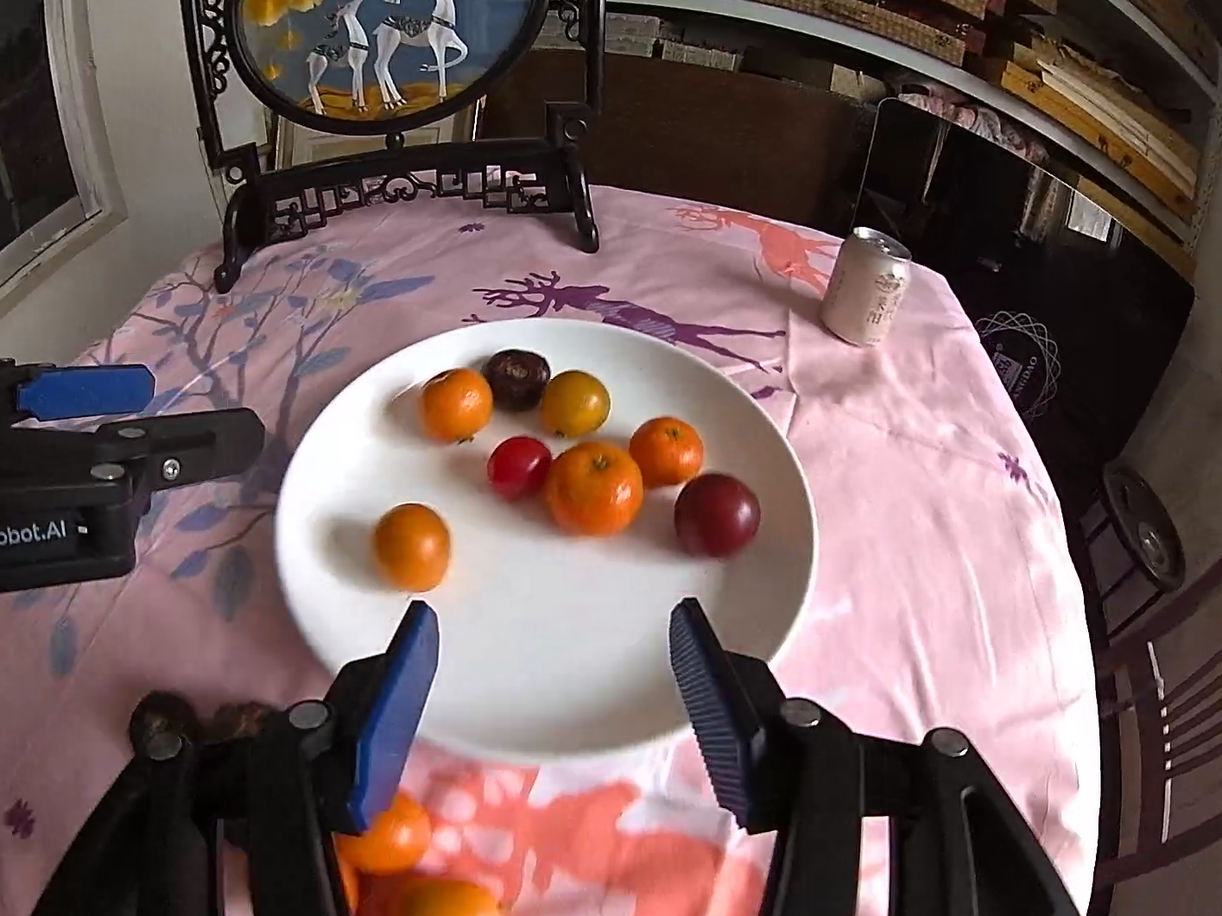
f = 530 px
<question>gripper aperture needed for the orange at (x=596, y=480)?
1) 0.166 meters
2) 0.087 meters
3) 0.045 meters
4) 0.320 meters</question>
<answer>3</answer>
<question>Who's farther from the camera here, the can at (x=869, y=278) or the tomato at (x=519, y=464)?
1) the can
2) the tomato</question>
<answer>1</answer>
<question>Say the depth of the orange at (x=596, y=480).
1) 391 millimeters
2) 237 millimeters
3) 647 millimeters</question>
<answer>2</answer>
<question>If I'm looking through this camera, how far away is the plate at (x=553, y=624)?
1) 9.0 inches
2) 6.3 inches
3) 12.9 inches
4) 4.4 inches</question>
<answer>1</answer>
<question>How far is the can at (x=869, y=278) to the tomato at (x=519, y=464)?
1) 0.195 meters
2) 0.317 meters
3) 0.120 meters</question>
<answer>2</answer>
